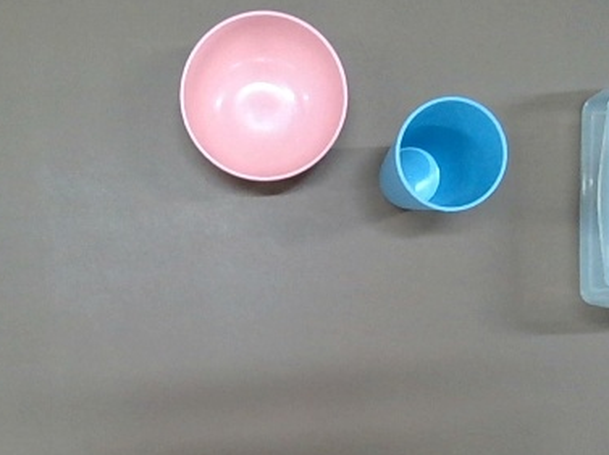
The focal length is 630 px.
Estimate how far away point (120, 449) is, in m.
0.57
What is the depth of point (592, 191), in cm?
54.9
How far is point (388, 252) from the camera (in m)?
0.57
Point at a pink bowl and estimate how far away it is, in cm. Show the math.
Pixel: (265, 96)
Endpoints: (264, 12), (264, 181)
Apparent size = 181 - 12 = 169 px
True size ~ 13.7 cm
Distance = focal length * true size / apparent size = 630 * 13.7 / 169 = 51.1 cm
